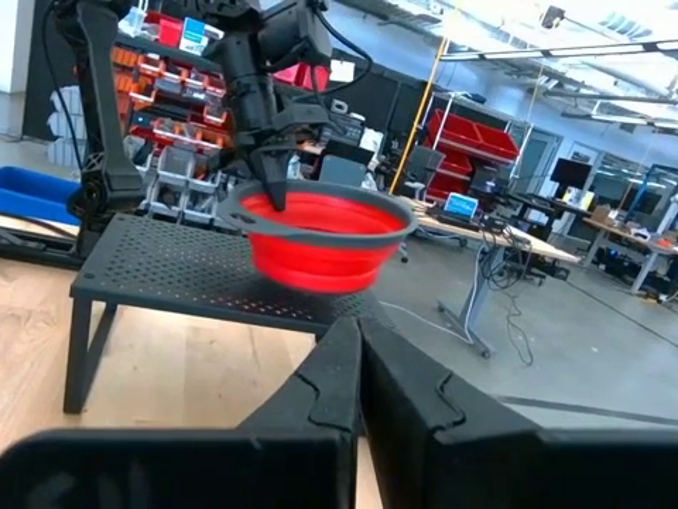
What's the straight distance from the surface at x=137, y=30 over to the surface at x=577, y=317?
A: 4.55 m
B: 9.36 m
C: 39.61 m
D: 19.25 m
A: 4.55 m
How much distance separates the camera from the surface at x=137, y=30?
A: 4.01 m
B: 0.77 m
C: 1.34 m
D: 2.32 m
D: 2.32 m
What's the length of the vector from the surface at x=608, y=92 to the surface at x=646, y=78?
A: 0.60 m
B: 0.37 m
B: 0.37 m
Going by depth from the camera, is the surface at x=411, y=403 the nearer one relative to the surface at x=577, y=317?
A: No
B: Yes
B: Yes
